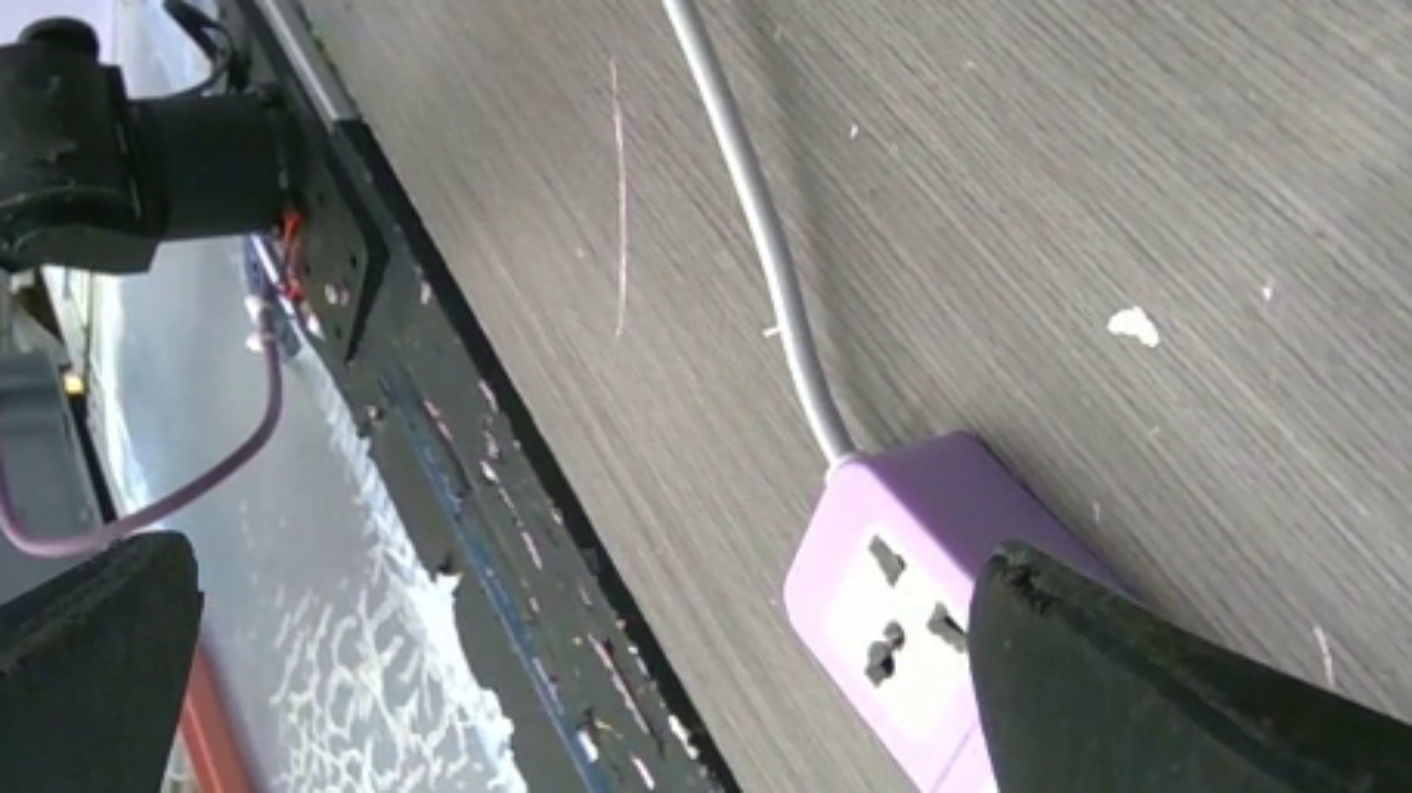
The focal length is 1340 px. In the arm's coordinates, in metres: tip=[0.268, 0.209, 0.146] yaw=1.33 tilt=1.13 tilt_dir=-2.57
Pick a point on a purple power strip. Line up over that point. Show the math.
Purple power strip: pixel (921, 509)
Going straight down, the gripper lands at: (1271, 423)
Gap right in the image ≈ -0.055 m
Gap up in the image ≈ -0.024 m
Image right, in the arm's axes = (cos(yaw), sin(yaw)) = (cos(1.33), sin(1.33)) = (0.238, 0.971)
Image up, in the arm's axes = (-sin(yaw), cos(yaw)) = (-0.971, 0.238)
Move = gap right * image right + gap up * image up = -0.055 * (0.238, 0.971) + (-0.024) * (-0.971, 0.238) = (0.010, -0.059) m
Target = tip + move = (0.268, 0.209) + (0.010, -0.059) = (0.278, 0.150) m
Distance to move = sqrt(0.010^2 + (-0.059)^2) = 0.060 m
Lined up already (within 0.02 m)? 0.060 >= 0.02, so no
